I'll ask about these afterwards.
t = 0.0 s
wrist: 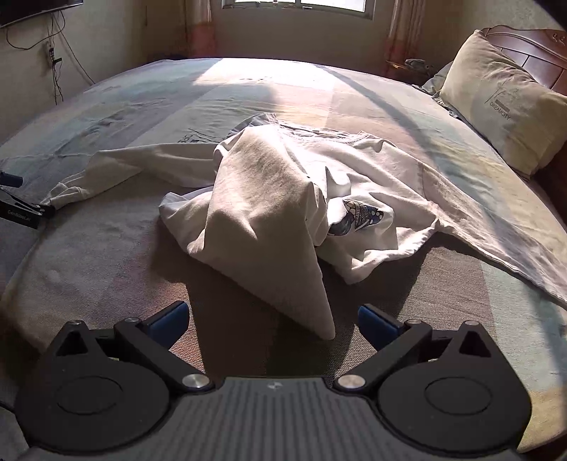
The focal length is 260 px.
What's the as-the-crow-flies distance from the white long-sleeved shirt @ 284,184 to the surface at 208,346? 5.5in
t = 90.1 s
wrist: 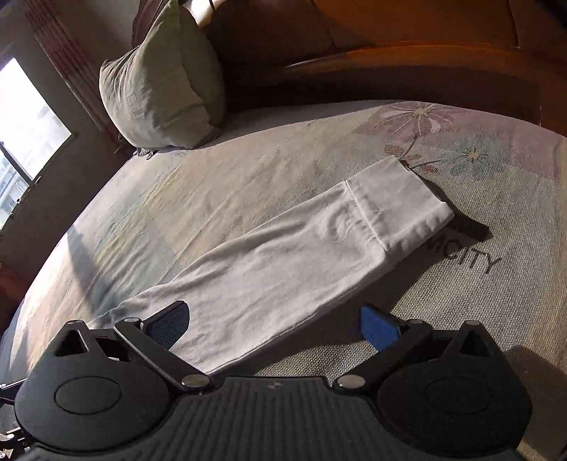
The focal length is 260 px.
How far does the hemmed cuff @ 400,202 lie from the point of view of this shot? 6.5in
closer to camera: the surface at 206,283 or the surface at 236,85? the surface at 206,283
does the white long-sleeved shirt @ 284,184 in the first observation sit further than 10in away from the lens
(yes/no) no
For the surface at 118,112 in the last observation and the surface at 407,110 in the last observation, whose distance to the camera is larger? the surface at 118,112 in the last observation
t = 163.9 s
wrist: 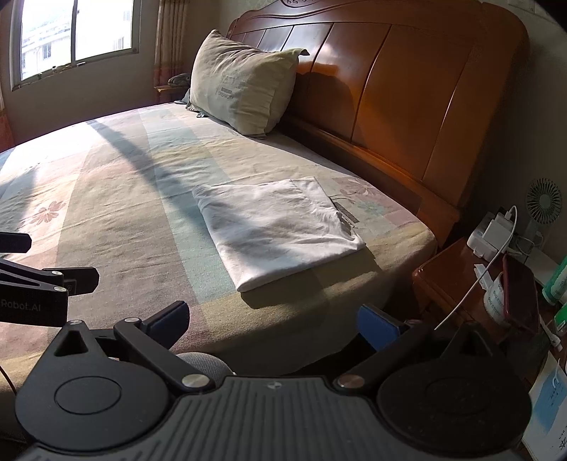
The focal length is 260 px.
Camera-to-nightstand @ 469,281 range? 14.5in
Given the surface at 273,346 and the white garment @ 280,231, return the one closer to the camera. the surface at 273,346
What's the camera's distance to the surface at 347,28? 24.5in
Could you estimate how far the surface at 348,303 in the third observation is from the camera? 15.4in
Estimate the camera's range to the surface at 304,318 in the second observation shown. 6.1in
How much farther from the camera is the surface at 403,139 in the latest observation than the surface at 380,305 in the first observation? 12.7in
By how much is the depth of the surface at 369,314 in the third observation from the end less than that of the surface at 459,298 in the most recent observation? 8.6in
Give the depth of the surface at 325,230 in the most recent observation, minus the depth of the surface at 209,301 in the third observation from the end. 9.1in
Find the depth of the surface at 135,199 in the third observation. 21.0in
